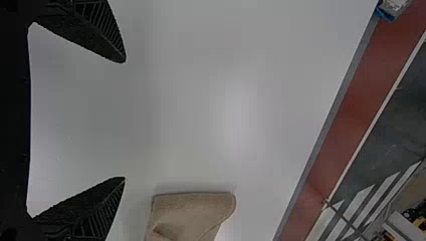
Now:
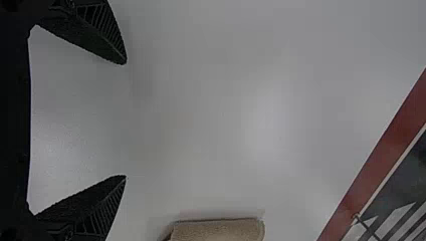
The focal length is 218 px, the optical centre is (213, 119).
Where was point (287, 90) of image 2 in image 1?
[240, 76]
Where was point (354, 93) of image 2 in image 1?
[298, 78]
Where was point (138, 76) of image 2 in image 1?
[106, 65]
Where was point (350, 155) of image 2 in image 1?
[302, 134]
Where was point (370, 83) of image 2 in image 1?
[310, 70]
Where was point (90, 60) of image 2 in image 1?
[62, 50]
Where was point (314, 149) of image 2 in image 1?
[270, 129]
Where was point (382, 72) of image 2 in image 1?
[319, 60]
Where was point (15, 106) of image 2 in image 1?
on the gripper
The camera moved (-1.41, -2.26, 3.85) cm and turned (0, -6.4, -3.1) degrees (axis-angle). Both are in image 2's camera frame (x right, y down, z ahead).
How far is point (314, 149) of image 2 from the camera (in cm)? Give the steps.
In image 1: (270, 129)
Lens distortion: small
Without the rotation = (270, 129) rotated by (0, 6.4, 3.1) degrees = (296, 133)
Disparity in x = 296 - 314 = -18 px
Pixels from centre = 296 - 213 = 83 px
Depth = (focal length × move right - pixels from centre × move ahead) / disparity = (218 × (-1.41) - 83 × 3.85) / (-18) = (-307.38 - 319.55) / (-18) = -626.93 / (-18) = 34.8 cm
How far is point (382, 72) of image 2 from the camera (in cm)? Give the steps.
In image 1: (319, 60)
Lens distortion: small
Without the rotation = (319, 60) rotated by (0, 6.4, 3.1) degrees = (354, 63)
Disparity in x = 354 - 382 = -28 px
Pixels from centre = 354 - 213 = 141 px
Depth = (focal length × move right - pixels from centre × move ahead) / disparity = (218 × (-1.41) - 141 × 3.85) / (-28) = (-307.38 - 542.85) / (-28) = -850.23 / (-28) = 30.4 cm
